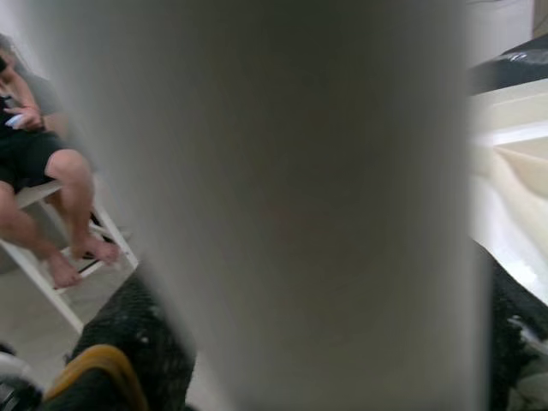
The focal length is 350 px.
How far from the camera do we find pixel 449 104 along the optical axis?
0.044m

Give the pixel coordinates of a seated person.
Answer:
[43,171]

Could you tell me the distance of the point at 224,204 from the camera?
4.5 cm

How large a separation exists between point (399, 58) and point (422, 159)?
14 mm

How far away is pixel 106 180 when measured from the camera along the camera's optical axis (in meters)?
0.050

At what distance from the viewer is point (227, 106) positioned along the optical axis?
0.040 m

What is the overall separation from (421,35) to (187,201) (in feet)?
0.116

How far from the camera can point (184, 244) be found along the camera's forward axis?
0.166ft

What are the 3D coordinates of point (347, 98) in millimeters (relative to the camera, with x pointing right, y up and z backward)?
(9, 12, -41)

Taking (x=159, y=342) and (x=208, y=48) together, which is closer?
(x=208, y=48)

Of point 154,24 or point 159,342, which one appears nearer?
point 154,24

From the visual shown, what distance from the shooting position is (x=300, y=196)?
0.044m

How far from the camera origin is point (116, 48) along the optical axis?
0.039 meters

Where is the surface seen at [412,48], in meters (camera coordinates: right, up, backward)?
(0.016, 0.018, -0.041)

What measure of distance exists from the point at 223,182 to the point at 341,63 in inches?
0.78

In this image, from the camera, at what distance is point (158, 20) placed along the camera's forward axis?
0.038 meters
